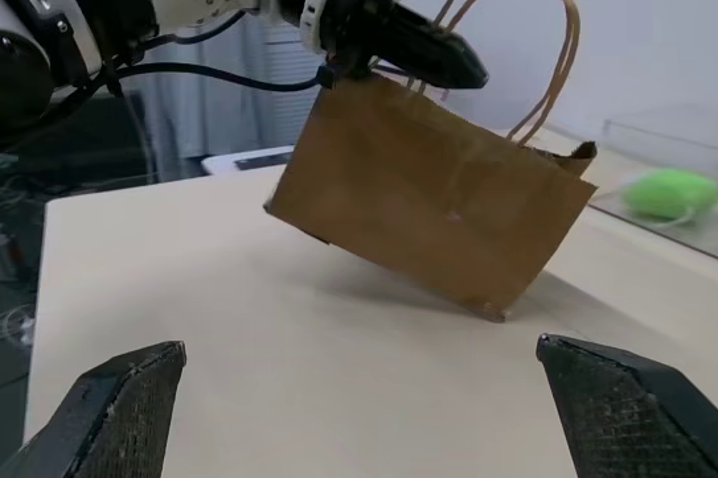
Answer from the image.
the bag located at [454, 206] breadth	4.6 in
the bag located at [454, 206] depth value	14.6 in
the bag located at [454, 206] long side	7.8 in
